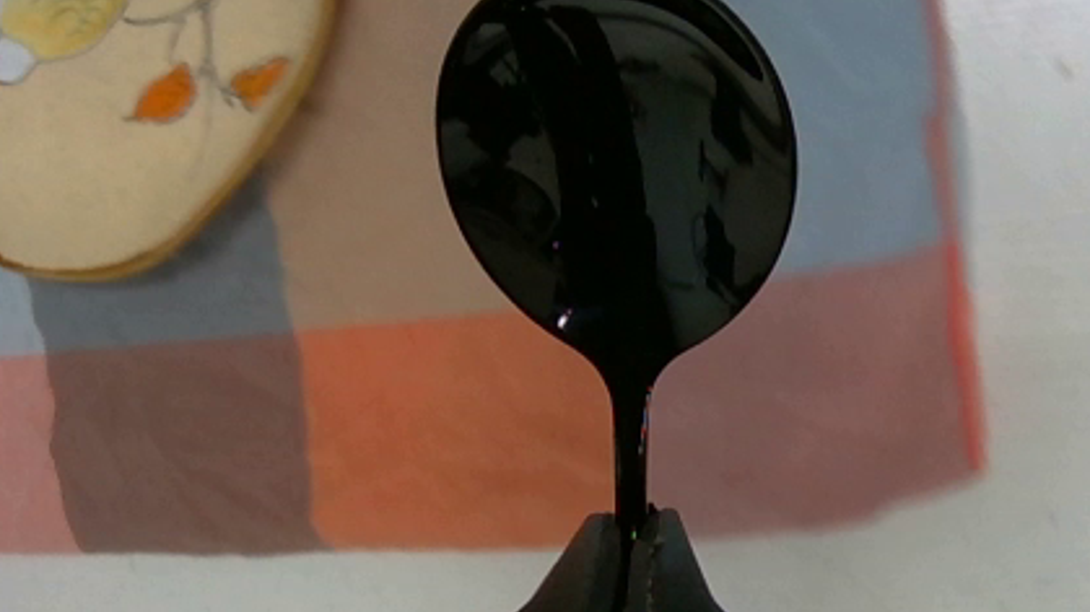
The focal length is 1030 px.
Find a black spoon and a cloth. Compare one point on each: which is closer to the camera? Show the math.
Black spoon: pixel (611, 107), depth ~ 12.0 cm
Cloth: pixel (317, 379), depth ~ 32.5 cm
Comparison: 12.0 < 32.5
Closer to the camera: black spoon
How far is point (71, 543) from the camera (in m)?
0.373
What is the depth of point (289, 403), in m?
0.330
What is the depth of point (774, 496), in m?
0.290
